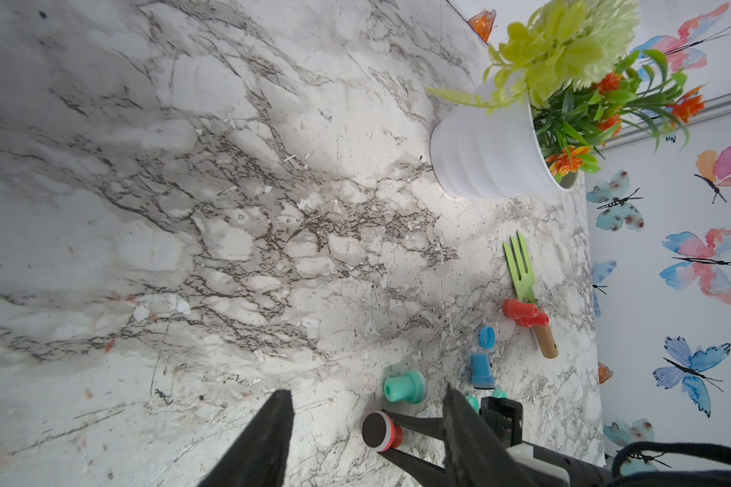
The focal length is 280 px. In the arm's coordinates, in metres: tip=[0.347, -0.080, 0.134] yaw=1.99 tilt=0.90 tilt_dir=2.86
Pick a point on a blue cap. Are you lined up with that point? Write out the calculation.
Blue cap: at (487, 335)
Going straight down, the gripper lands at: (251, 348)
Error right in the image ≈ 0.298 m
Error up in the image ≈ -0.016 m (measured parallel to the ground, though from here the point appears above the landing spot)
Image right, in the arm's axes = (cos(yaw), sin(yaw)) = (cos(1.99), sin(1.99)) = (-0.407, 0.913)
Image up, in the arm's axes = (-sin(yaw), cos(yaw)) = (-0.913, -0.407)
Move = error right · image right + error up · image up = 0.298 · (-0.407, 0.913) + (-0.016) · (-0.913, -0.407) = (-0.107, 0.279) m
Goal = tip + move = (0.347, -0.080) + (-0.107, 0.279) = (0.240, 0.199) m
Distance to move = √((-0.107)² + 0.279²) = 0.299 m
Lined up (within 0.02 m)? 0.299 ≥ 0.02, so no
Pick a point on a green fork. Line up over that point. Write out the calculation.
Green fork: at (519, 268)
Going straight down, the gripper lands at: (251, 348)
Error right in the image ≈ 0.393 m
Error up in the image ≈ 0.069 m
Image right, in the arm's axes = (cos(yaw), sin(yaw)) = (cos(1.99), sin(1.99)) = (-0.407, 0.913)
Image up, in the arm's axes = (-sin(yaw), cos(yaw)) = (-0.913, -0.407)
Move = error right · image right + error up · image up = 0.393 · (-0.407, 0.913) + 0.069 · (-0.913, -0.407) = (-0.223, 0.331) m
Goal = tip + move = (0.347, -0.080) + (-0.223, 0.331) = (0.124, 0.251) m
Distance to move = √((-0.223)² + 0.331²) = 0.399 m
Lined up already (within 0.02 m)? 0.399 ≥ 0.02, so no
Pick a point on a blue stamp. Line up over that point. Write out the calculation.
Blue stamp: at (480, 370)
Going straight down, the gripper lands at: (251, 348)
Error right in the image ≈ 0.260 m
Error up in the image ≈ -0.049 m
Image right, in the arm's axes = (cos(yaw), sin(yaw)) = (cos(1.99), sin(1.99)) = (-0.407, 0.913)
Image up, in the arm's axes = (-sin(yaw), cos(yaw)) = (-0.913, -0.407)
Move = error right · image right + error up · image up = 0.260 · (-0.407, 0.913) + (-0.049) · (-0.913, -0.407) = (-0.061, 0.257) m
Goal = tip + move = (0.347, -0.080) + (-0.061, 0.257) = (0.286, 0.177) m
Distance to move = √((-0.061)² + 0.257²) = 0.264 m
Lined up already (within 0.02 m)? 0.264 ≥ 0.02, so no
